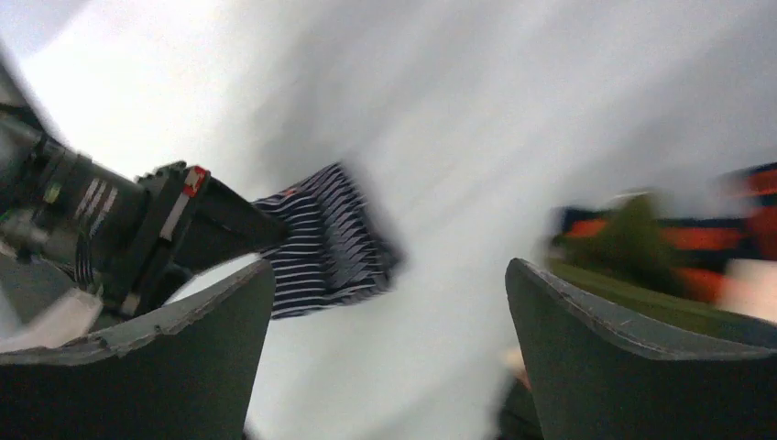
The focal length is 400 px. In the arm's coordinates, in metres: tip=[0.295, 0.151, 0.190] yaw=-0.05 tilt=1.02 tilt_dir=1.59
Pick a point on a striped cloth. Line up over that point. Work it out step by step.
Striped cloth: at (335, 261)
Where the gripper would land: (412, 270)
Error right in the picture ≈ -0.060 m
Error up in the picture ≈ 0.007 m
Picture right, in the arm's axes = (cos(yaw), sin(yaw)) = (cos(-0.05), sin(-0.05)) = (0.999, -0.050)
Picture up, in the arm's axes = (-sin(yaw), cos(yaw)) = (0.050, 0.999)
Move = error right * picture right + error up * picture up = -0.060 * (0.999, -0.050) + 0.007 * (0.050, 0.999) = (-0.060, 0.010) m
Target = tip + move = (0.295, 0.151) + (-0.060, 0.010) = (0.235, 0.161) m
Distance to move = sqrt((-0.060)^2 + 0.010^2) = 0.061 m
Already lined up (within 0.02 m)? 0.061 >= 0.02, so no
